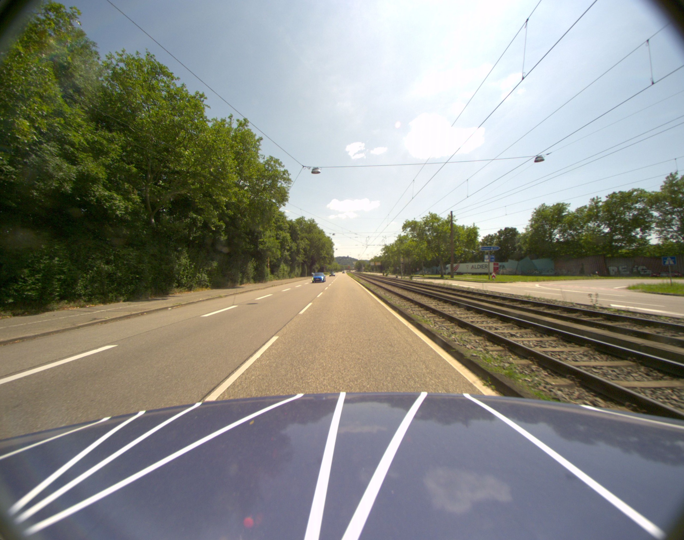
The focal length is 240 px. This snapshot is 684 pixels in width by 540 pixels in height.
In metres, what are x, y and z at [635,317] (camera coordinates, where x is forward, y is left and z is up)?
(7.17, -8.73, -1.34)

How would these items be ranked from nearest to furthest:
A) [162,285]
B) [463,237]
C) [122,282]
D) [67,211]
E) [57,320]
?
[57,320]
[67,211]
[122,282]
[162,285]
[463,237]

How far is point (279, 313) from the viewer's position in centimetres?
984

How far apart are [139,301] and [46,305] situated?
14.1 feet

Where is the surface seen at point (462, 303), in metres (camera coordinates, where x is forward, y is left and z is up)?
(10.61, -5.29, -1.37)

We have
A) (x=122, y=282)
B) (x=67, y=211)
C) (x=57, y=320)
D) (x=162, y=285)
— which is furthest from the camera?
(x=162, y=285)

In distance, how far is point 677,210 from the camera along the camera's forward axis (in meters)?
42.6

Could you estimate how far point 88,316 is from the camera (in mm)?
9707

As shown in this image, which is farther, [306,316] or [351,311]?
[351,311]

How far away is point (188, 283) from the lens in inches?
736

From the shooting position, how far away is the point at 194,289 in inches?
771

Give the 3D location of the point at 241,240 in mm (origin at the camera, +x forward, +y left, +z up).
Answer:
(26143, 11144, 3523)

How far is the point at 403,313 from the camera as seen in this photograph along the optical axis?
26.4 feet

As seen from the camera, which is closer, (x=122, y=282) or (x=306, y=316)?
(x=306, y=316)

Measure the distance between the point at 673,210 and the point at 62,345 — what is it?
247 ft

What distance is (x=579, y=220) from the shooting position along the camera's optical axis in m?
53.8

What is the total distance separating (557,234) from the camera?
57076mm

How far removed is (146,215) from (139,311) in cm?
653

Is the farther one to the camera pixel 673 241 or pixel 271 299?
pixel 673 241

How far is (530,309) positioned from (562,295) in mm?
7235

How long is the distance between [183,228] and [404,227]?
4065cm

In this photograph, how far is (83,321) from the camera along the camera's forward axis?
8.84 metres

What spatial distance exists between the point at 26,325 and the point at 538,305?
726 inches
